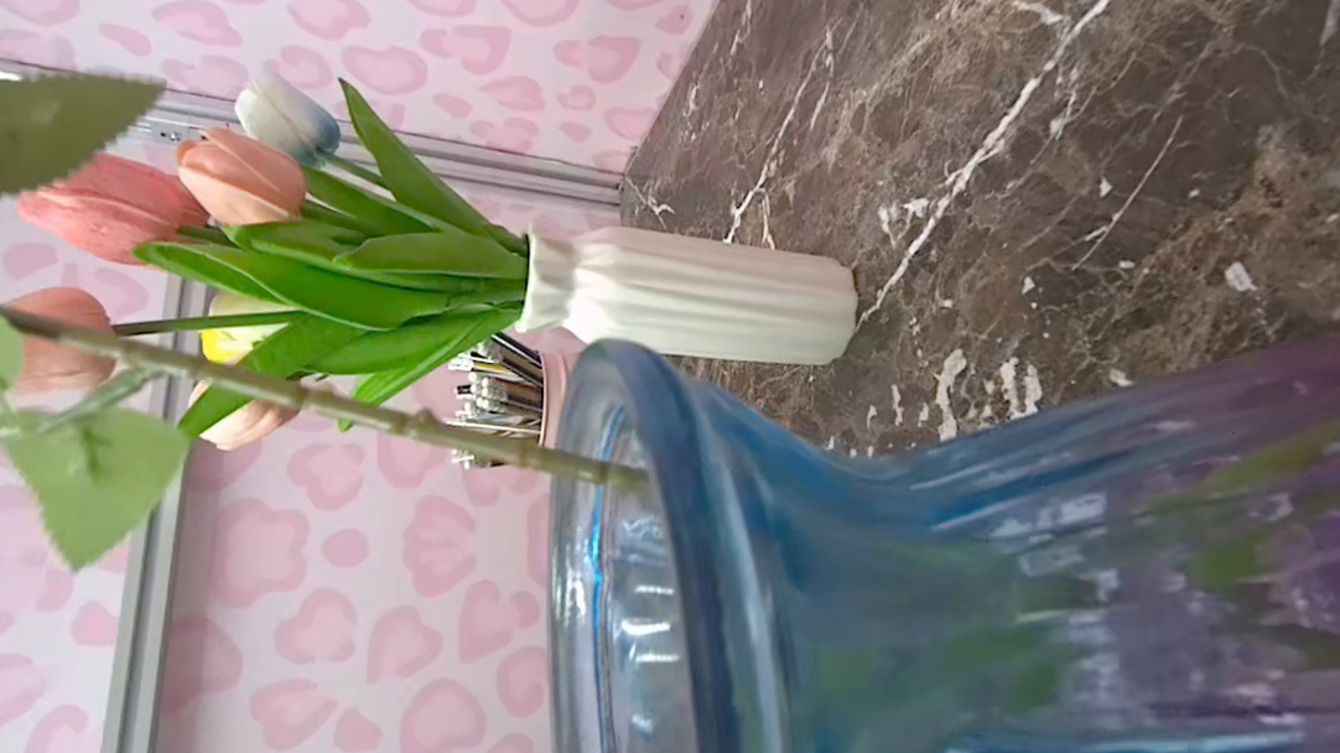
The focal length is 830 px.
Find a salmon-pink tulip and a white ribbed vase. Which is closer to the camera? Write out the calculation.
Salmon-pink tulip: pixel (242, 177), depth ≈ 30.3 cm
White ribbed vase: pixel (687, 295), depth ≈ 43.0 cm
Compare the depths: 30.3 < 43.0
Closer: salmon-pink tulip
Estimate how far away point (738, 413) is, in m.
0.117
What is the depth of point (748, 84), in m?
0.628
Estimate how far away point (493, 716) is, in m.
0.766
